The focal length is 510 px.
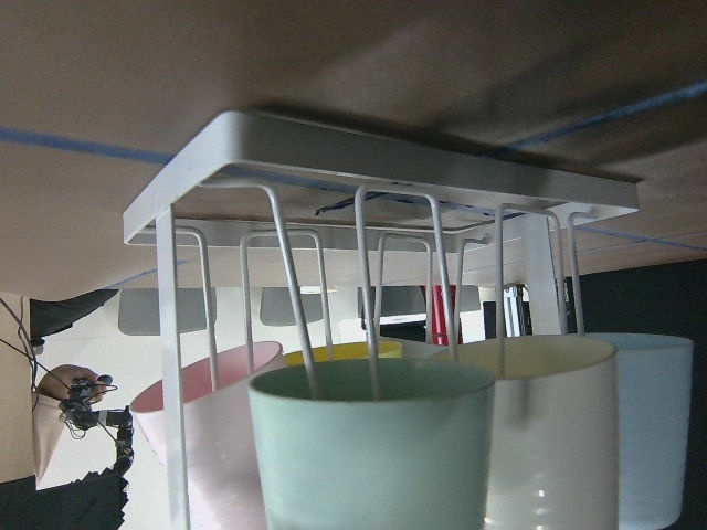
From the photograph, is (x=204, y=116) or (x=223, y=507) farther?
(x=223, y=507)

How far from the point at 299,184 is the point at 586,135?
4.47 inches

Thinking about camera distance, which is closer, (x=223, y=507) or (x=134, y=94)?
(x=134, y=94)

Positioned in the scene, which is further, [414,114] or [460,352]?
[460,352]

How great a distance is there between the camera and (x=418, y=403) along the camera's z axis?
12.8 centimetres

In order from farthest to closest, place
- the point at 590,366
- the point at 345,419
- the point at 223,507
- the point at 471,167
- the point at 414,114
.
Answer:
the point at 223,507 → the point at 471,167 → the point at 590,366 → the point at 414,114 → the point at 345,419

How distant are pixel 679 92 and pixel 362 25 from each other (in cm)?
10.7

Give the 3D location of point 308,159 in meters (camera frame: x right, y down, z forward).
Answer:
(-0.013, -0.032, 0.153)

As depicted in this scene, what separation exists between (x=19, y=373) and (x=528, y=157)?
1.10 meters

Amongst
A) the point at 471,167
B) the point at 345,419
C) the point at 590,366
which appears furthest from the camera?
the point at 471,167

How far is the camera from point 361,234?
19.1 cm

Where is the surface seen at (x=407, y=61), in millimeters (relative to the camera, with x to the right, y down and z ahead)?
(13, -50, 123)

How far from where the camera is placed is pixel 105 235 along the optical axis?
284 millimetres

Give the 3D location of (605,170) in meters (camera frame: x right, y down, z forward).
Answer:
(0.116, -0.045, 0.237)

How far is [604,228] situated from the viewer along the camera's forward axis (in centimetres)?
41.3

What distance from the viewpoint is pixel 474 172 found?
19.8 cm

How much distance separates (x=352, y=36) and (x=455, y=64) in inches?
1.18

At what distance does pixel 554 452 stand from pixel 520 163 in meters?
0.11

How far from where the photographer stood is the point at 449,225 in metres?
0.35

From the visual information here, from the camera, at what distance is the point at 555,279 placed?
31.5 cm

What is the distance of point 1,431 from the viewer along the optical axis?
3.167 ft

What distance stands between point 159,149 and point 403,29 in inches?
3.69

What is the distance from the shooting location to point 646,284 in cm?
93.9
